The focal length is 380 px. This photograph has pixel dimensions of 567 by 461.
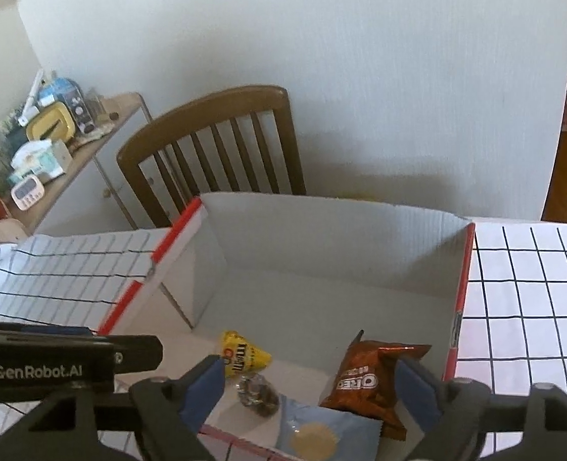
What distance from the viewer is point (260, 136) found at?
967 mm

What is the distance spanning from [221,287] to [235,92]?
0.595m

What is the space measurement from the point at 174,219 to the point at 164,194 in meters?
0.080

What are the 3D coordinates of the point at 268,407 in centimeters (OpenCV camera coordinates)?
(-1.5, 15.1, 29.8)

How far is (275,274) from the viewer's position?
429 mm

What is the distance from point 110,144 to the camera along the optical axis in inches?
36.76

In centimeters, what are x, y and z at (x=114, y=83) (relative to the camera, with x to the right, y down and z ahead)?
(-54.0, -48.1, 105.6)

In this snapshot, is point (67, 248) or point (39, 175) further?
point (39, 175)

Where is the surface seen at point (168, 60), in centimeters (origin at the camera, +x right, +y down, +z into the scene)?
(-34.2, -50.3, 99.3)

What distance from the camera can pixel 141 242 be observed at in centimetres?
54.2

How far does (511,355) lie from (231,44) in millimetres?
975

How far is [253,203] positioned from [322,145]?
799mm

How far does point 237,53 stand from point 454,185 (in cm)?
77.6

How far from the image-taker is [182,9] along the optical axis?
0.879m

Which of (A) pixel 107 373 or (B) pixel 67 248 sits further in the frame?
(B) pixel 67 248

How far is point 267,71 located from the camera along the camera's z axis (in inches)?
38.75

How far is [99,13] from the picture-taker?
891 millimetres

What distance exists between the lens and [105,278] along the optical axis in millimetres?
506

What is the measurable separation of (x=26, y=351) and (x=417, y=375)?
0.119 metres

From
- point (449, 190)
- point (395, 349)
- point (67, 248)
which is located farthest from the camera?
point (449, 190)

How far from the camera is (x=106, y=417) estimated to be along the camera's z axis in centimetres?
7.5

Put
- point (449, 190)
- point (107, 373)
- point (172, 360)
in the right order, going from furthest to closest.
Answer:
point (449, 190) → point (172, 360) → point (107, 373)
